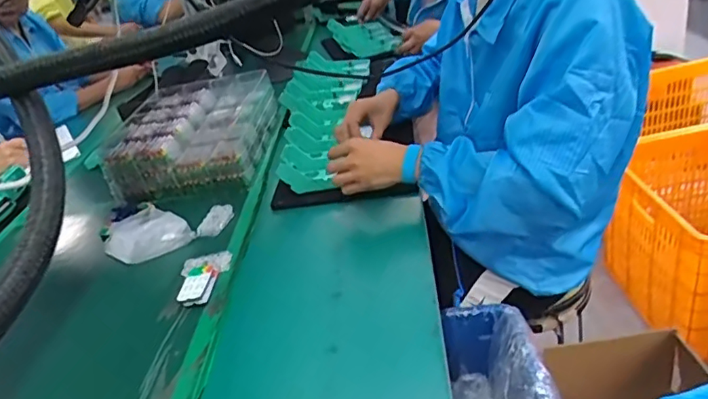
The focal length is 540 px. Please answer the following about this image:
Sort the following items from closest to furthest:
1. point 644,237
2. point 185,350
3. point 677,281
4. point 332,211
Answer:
point 185,350, point 332,211, point 677,281, point 644,237

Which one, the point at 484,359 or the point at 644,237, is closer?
the point at 484,359

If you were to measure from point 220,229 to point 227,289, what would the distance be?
165mm

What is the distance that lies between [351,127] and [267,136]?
276mm

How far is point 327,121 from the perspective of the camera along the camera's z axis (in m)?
1.136

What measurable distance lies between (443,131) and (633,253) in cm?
82.8

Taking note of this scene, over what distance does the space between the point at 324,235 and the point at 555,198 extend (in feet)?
1.059

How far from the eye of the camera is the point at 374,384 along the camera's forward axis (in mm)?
573

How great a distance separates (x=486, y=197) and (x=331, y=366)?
0.319 metres

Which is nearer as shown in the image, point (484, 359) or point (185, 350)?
point (185, 350)

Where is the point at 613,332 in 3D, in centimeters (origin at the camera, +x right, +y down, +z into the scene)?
(73.3, 37.5, 151.9)

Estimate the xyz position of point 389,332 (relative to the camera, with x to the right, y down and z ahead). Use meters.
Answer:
(0.042, 0.158, 0.637)

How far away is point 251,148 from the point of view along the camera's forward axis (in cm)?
100.0

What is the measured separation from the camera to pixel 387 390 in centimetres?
56.3

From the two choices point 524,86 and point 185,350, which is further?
point 524,86

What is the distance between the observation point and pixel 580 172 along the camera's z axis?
0.697 meters

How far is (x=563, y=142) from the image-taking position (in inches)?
26.68

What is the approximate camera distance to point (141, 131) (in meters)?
1.010

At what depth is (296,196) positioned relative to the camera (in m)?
0.903

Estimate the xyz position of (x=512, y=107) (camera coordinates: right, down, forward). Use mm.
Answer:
(237, -138, 805)

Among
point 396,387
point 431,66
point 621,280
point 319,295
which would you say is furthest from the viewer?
point 621,280

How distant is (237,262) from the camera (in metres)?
0.756

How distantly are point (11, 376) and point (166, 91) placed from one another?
0.695 m
